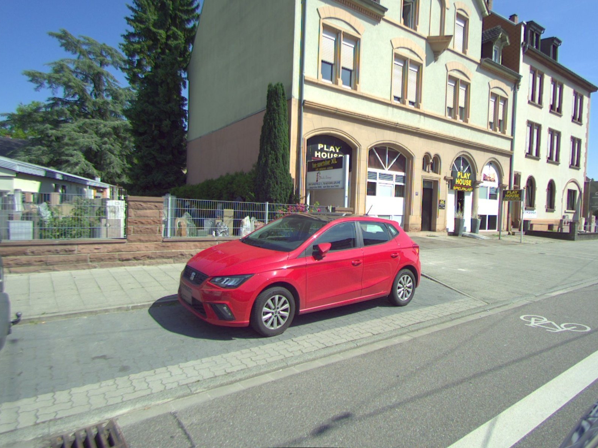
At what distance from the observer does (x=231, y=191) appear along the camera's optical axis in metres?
12.8

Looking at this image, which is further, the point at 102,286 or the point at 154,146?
the point at 154,146

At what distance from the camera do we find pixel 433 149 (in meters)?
17.8

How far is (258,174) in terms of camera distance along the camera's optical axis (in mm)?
12099

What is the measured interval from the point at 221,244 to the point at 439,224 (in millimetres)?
15569

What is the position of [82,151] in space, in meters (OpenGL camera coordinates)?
(-31.46, 10.20, -54.62)

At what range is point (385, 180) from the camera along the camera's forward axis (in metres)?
16.5

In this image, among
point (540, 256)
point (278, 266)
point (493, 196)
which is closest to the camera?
point (278, 266)

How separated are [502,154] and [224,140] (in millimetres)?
15999

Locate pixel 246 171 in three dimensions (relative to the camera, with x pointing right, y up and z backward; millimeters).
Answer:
(-1711, 1653, -12221)

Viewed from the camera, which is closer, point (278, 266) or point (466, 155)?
point (278, 266)

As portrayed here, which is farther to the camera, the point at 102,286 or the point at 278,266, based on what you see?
the point at 102,286

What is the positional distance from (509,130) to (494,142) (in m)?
1.84

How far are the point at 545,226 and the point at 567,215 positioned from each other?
1397 mm

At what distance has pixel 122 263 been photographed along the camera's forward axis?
7430mm

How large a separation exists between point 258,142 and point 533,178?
799 inches

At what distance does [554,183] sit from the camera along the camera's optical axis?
84.1 ft

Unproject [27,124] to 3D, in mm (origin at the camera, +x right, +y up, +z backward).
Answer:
(-33841, 11919, -46935)

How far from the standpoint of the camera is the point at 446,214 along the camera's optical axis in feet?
62.1

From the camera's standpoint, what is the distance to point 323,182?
11532 mm

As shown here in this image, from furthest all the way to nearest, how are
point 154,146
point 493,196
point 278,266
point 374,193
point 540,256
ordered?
point 154,146
point 493,196
point 374,193
point 540,256
point 278,266

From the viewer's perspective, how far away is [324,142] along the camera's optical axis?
570 inches

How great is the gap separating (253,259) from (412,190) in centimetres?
1404
